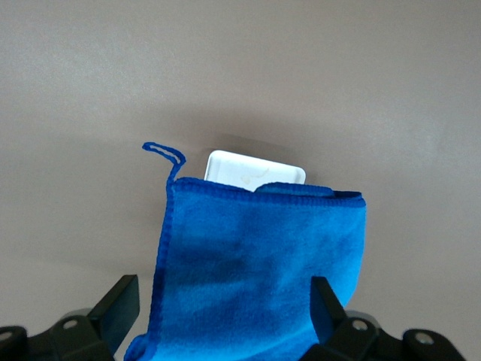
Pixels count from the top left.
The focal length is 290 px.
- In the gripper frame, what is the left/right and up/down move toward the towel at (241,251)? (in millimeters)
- 10 mm to the right and 23 mm up
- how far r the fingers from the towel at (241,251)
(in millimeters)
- 25 mm
